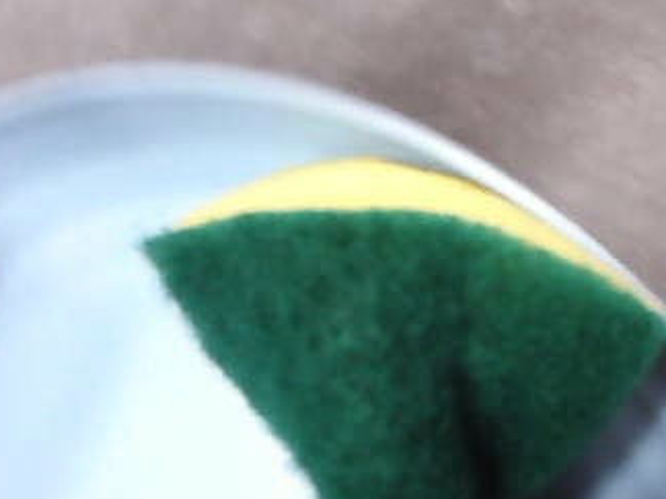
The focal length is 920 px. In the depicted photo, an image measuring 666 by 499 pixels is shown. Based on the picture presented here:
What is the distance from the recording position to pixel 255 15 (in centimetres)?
42.6

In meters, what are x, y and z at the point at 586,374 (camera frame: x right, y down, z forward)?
(0.029, 0.014, 0.104)

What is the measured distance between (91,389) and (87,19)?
0.911 feet

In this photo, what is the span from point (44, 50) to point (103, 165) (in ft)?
0.90

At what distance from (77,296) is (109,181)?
0.03 metres

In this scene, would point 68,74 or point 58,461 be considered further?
point 68,74

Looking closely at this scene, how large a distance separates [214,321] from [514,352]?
3.3 cm

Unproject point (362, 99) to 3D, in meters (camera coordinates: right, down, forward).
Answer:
(0.013, -0.062, 0.392)

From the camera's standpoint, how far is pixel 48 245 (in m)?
0.20

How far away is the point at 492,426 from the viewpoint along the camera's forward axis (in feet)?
0.34

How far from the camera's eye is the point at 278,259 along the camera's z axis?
0.328 feet

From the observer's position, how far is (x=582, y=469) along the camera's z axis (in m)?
0.16

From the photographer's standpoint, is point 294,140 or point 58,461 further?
point 58,461

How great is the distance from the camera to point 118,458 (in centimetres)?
21.2

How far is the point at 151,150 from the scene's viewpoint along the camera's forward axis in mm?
191

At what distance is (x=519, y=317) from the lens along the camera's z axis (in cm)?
10.1

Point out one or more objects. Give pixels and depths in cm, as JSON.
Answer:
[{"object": "plate", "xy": [11, 448], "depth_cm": 21.4}, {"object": "cloth", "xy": [414, 354], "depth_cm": 9.7}]

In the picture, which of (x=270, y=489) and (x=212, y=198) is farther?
(x=270, y=489)
